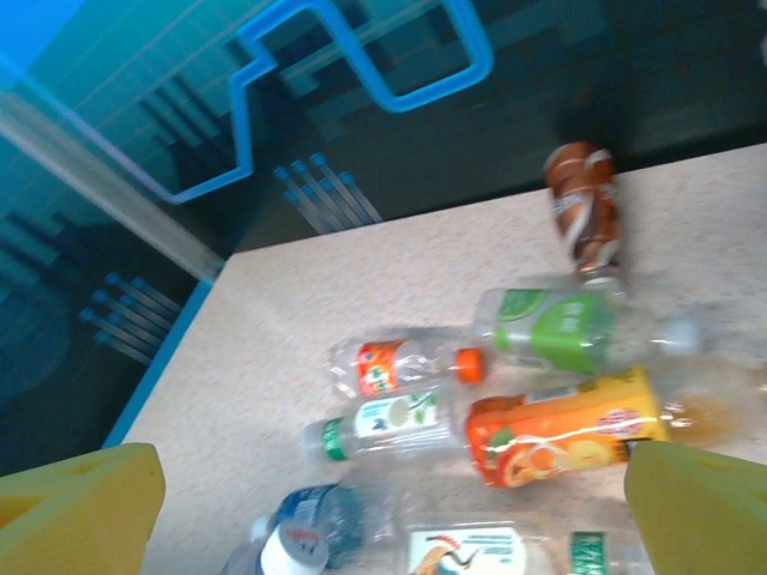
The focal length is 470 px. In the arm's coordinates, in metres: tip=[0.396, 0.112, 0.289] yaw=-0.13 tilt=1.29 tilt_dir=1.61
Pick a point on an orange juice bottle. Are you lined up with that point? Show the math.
Orange juice bottle: pixel (563, 435)
Going straight down, the gripper lands: below the picture
Error right in the picture ≈ -0.003 m
Error up in the picture ≈ 0.103 m
Picture right, in the arm's axes = (cos(yaw), sin(yaw)) = (cos(-0.13), sin(-0.13)) = (0.992, -0.130)
Picture up, in the arm's axes = (-sin(yaw), cos(yaw)) = (0.130, 0.992)
Move = error right × picture right + error up × picture up = -0.003 × (0.992, -0.130) + 0.103 × (0.130, 0.992) = (0.010, 0.103) m
Target = tip + move = (0.396, 0.112) + (0.010, 0.103) = (0.406, 0.215) m
Distance to move = √(0.010² + 0.103²) = 0.103 m
Lined up (within 0.02 m)? 0.103 ≥ 0.02, so no
